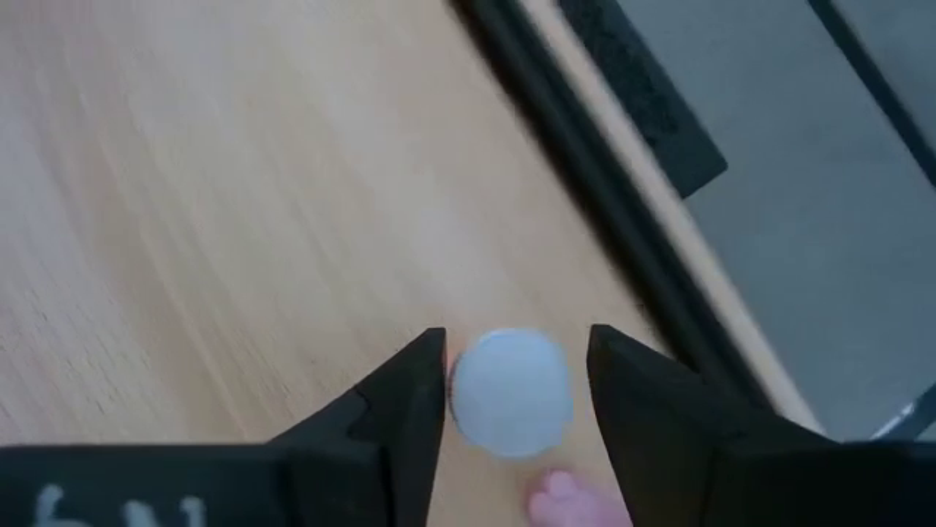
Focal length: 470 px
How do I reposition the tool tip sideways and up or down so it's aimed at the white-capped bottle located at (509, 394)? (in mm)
Left 3 mm / down 1 mm
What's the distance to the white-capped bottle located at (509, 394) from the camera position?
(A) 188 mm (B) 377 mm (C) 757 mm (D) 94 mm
D
